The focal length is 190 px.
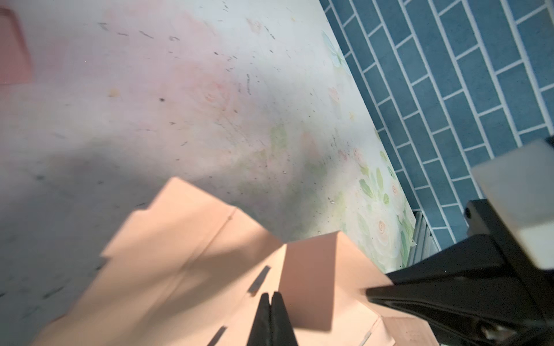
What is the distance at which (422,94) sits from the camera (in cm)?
47.9

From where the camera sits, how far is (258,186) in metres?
0.214

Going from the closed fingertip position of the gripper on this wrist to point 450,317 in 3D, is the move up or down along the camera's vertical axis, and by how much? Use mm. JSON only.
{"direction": "down", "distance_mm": 31}

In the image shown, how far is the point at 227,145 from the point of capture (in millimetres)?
201

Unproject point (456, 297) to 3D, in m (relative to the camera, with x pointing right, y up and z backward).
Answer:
(0.108, -0.058, -0.112)

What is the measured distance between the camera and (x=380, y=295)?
141 mm

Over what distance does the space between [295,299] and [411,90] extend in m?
0.594

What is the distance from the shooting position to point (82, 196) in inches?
4.81

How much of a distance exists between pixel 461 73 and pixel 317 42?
12.80 inches

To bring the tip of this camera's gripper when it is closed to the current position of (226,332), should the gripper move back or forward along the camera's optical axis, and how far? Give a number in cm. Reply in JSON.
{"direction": "forward", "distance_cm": 3.1}

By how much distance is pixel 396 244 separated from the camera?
41.0cm

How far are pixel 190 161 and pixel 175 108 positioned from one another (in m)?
0.048

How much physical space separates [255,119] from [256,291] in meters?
0.178

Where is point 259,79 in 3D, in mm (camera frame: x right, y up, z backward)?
(-14, 138, -260)

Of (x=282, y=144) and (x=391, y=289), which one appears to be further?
(x=282, y=144)

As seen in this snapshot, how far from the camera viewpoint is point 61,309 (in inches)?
4.14

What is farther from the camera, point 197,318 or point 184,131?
point 184,131

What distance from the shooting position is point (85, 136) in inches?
5.14

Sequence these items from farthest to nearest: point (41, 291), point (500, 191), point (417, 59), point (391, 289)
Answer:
point (417, 59) → point (391, 289) → point (41, 291) → point (500, 191)

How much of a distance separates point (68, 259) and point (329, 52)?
0.529 metres

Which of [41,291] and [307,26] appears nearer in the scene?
[41,291]

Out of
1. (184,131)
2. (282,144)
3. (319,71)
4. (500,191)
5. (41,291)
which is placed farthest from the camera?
(319,71)

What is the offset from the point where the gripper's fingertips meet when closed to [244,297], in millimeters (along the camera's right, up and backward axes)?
(-15, -15, -32)

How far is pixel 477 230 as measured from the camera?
0.129 m

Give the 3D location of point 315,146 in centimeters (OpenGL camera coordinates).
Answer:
(7.2, 6.1, -30.5)

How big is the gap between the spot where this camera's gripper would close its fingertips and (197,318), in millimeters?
46

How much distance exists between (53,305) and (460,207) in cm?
75.1
